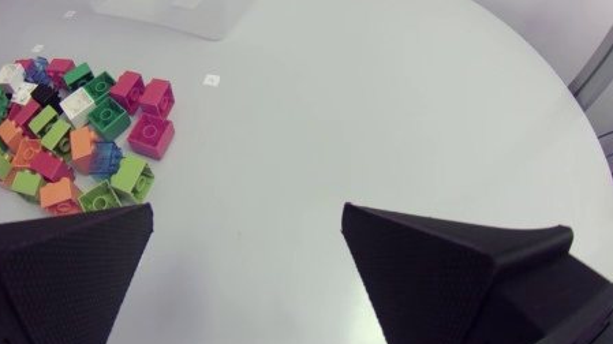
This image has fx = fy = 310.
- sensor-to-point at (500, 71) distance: 42.7 centimetres
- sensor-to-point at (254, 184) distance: 26.6 centimetres
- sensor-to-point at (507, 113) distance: 38.0 centimetres
